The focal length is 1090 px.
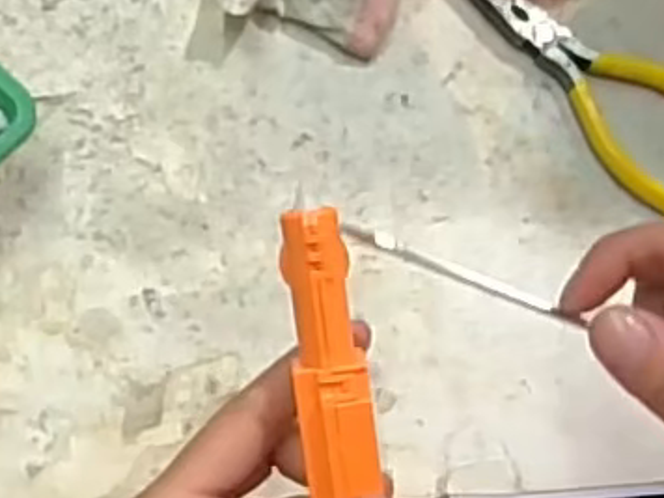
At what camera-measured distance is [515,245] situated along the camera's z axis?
0.385 meters

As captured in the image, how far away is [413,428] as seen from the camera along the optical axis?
367 mm

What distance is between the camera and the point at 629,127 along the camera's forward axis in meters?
0.401

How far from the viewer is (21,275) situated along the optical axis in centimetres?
36.8

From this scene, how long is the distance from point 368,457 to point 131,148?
0.159 m

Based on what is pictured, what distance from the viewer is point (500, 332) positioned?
0.377 meters

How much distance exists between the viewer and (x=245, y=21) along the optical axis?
39.9cm

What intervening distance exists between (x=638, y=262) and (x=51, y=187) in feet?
0.669

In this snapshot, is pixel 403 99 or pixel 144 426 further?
pixel 403 99

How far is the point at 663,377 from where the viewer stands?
0.263 m

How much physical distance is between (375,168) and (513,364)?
3.34 inches

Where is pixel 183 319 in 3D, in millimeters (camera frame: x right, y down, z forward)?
(-50, 24, 369)

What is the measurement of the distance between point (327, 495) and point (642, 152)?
198 millimetres

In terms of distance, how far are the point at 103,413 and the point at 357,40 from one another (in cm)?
15.8

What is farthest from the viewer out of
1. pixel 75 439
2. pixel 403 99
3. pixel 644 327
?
pixel 403 99

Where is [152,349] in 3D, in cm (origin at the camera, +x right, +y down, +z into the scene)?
(-6.0, 3.4, 36.6)

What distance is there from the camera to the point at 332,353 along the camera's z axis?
0.898 ft

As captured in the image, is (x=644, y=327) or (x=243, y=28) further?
(x=243, y=28)

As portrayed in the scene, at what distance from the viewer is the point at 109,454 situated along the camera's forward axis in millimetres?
355

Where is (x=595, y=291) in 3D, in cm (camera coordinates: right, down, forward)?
(6.7, 1.1, 27.5)

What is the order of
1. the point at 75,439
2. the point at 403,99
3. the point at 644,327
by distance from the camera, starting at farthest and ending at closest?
the point at 403,99 > the point at 75,439 > the point at 644,327

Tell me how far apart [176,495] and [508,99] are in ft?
0.658
